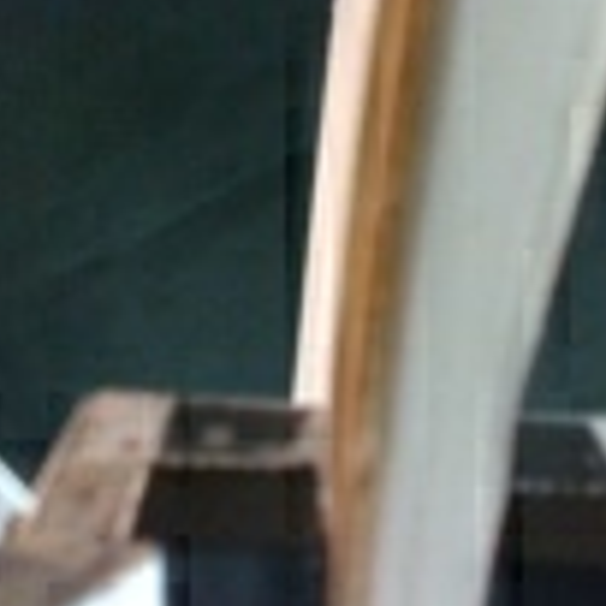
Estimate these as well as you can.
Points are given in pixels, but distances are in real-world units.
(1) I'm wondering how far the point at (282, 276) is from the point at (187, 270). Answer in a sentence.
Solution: The distance from the point at (187, 270) to the point at (282, 276) is 6.0 cm.
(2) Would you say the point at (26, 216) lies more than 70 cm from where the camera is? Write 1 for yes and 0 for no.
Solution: 0
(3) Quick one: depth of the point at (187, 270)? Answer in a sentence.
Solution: From the lens, the point at (187, 270) is about 55.7 cm away.
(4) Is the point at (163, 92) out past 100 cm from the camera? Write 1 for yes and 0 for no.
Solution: 0
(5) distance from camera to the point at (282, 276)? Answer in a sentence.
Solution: Relative to the camera, the point at (282, 276) sits at a depth of 54.5 cm.
